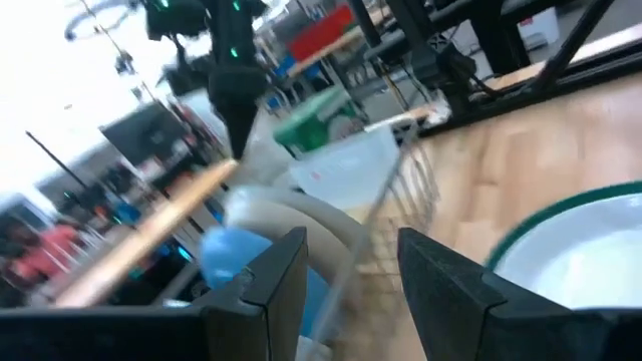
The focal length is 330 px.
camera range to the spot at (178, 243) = 264.4 cm
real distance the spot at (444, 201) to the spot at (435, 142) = 19.4 cm
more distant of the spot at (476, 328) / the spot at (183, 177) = the spot at (183, 177)
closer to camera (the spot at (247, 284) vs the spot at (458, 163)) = the spot at (247, 284)
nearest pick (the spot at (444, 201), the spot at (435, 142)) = the spot at (444, 201)
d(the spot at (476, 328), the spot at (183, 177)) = 316.2 cm
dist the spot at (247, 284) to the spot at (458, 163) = 54.1 cm
